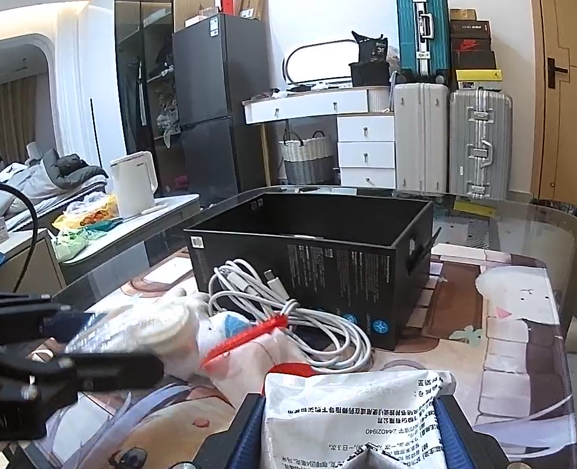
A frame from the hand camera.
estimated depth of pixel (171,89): 2.63 meters
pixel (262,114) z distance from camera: 2.27 meters
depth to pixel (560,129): 1.75 meters
